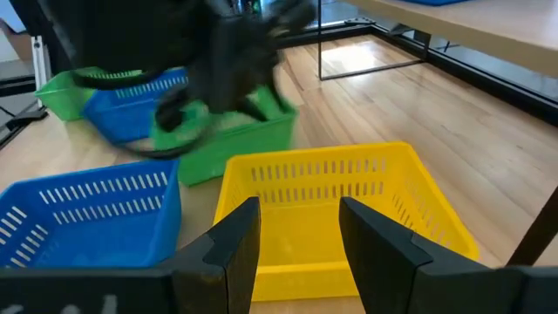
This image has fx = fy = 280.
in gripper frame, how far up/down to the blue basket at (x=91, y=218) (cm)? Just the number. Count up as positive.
-9.3
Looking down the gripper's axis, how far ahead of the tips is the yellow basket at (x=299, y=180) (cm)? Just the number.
13.6
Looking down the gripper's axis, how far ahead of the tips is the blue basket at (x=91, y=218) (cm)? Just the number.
13.8
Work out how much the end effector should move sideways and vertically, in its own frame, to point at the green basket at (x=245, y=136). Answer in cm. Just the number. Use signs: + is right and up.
[-4.4, -2.2]
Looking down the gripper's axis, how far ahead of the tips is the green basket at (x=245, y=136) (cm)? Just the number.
17.5
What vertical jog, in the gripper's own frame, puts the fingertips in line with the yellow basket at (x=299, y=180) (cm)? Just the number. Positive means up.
-5.1
